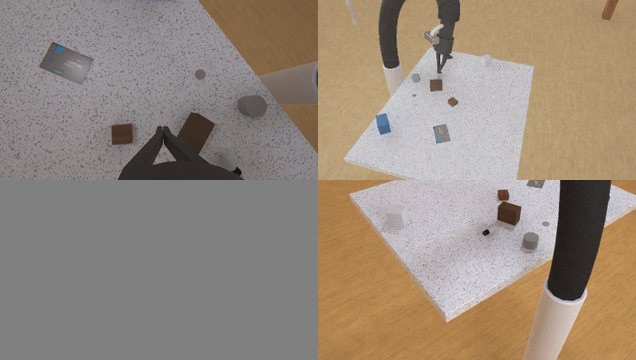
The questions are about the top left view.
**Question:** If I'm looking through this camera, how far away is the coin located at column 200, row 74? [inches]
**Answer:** That's 12.5 inches.

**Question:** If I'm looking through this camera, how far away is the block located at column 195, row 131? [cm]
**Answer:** Its depth is about 26.5 centimeters.

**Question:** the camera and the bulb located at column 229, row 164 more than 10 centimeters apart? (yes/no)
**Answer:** Yes

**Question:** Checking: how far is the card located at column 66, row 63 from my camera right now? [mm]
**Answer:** Its depth is about 301 millimeters.

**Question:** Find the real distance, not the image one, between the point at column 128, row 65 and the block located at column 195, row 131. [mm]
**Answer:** My estimate is 170 millimeters.

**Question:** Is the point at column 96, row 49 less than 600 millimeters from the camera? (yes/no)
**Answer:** Yes

